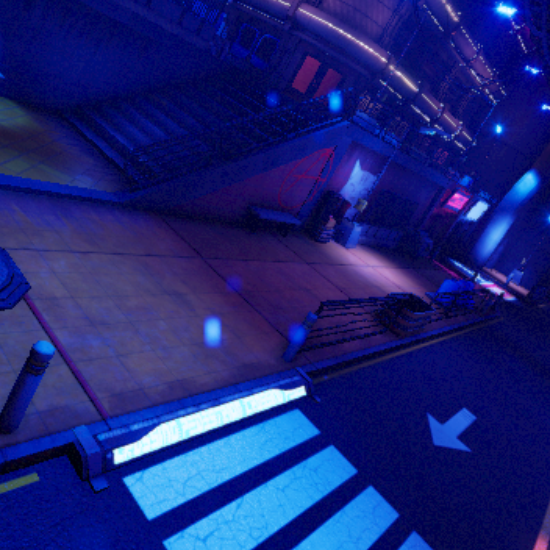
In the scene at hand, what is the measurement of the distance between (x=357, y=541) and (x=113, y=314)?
16.1 feet

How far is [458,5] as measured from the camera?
28.8 m

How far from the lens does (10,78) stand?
14909 millimetres

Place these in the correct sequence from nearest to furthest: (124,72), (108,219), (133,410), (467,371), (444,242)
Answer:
(133,410)
(108,219)
(467,371)
(124,72)
(444,242)

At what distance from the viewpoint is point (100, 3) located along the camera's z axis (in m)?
15.1

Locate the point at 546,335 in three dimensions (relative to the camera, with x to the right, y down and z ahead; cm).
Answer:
(1512, 313, 2843)

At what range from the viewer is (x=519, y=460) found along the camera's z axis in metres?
12.3

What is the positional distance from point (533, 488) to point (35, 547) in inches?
400

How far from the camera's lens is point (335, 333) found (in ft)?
38.3

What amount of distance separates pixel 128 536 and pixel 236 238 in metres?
10.2

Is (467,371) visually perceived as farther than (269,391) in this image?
Yes

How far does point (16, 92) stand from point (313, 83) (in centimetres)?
1608

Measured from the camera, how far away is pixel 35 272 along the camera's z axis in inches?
329

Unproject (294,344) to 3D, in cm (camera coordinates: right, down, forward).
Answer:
(39, 126, 1000)

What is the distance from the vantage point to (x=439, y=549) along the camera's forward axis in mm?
8085

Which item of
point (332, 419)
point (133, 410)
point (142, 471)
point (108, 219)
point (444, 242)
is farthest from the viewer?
point (444, 242)

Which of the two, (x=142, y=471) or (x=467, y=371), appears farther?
(x=467, y=371)

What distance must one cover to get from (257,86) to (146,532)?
696 inches

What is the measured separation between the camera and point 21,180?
10683 mm

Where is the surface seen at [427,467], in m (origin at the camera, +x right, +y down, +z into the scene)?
(2.83, 3.46, 9.86)

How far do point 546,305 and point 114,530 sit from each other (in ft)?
137

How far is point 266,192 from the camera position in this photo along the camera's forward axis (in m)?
16.6
